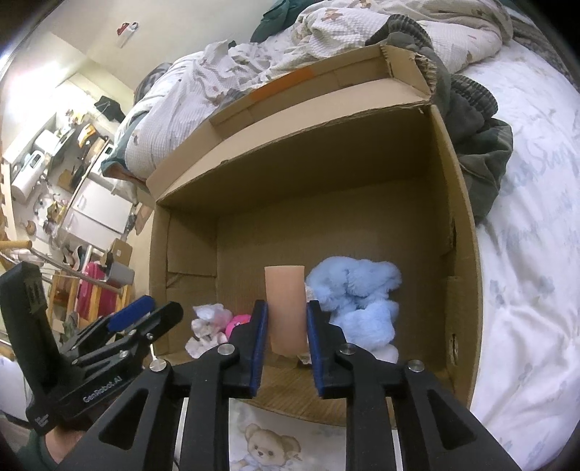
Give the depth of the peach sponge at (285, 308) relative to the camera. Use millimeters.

115 mm

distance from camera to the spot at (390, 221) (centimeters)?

19.1 cm

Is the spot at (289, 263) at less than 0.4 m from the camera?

Yes

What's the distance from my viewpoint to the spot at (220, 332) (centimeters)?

23.3 cm

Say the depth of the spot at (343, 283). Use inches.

6.5 in

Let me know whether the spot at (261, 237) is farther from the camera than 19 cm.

Yes

